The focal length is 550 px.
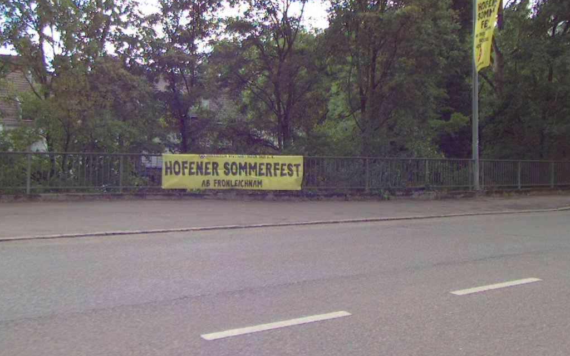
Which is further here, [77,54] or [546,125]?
[546,125]

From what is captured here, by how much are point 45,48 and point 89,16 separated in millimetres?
2446

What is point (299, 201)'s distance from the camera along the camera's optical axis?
13688 millimetres

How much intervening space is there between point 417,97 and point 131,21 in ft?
33.2

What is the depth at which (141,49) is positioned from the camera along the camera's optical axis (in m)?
17.8

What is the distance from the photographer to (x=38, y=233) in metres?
7.61

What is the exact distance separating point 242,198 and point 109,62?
5.57m

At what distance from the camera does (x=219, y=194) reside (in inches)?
570

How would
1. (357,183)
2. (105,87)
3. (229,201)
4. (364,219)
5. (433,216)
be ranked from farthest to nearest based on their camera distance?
(357,183)
(105,87)
(229,201)
(433,216)
(364,219)

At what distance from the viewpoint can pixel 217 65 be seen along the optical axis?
2009 centimetres

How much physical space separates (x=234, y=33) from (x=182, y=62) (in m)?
2.25

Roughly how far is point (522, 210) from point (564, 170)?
10.5 m

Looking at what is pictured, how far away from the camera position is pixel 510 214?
43.0 ft

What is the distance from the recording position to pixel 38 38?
1722 centimetres

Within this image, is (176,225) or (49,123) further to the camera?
(49,123)

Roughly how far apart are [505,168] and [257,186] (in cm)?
1007

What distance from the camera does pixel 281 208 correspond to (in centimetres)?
1219

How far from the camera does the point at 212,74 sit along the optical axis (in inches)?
777

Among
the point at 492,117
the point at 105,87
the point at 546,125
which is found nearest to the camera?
the point at 105,87

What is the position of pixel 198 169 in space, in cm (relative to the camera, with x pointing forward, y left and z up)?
(1480, 235, 21)

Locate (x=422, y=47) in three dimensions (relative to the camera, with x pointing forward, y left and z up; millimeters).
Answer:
(15833, -3781, 3523)

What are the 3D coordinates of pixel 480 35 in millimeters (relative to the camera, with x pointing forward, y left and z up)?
(18577, -6209, 4435)

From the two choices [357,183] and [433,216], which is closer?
[433,216]
